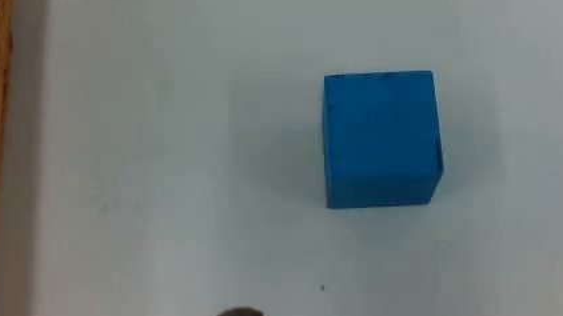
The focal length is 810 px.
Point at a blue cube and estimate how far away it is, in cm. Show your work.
Location: (382, 138)
Edge pixels: (322, 142), (441, 136)
Size in the image = √((441 - 322)² + (142 - 136)²) = 119 px
Physical size ≈ 5.1 cm
Depth = focal length × physical size / size in the image = 810 × 5.1 / 119 = 34.7 cm
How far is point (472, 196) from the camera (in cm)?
39.4
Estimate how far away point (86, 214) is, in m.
0.393
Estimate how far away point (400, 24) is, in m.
0.432
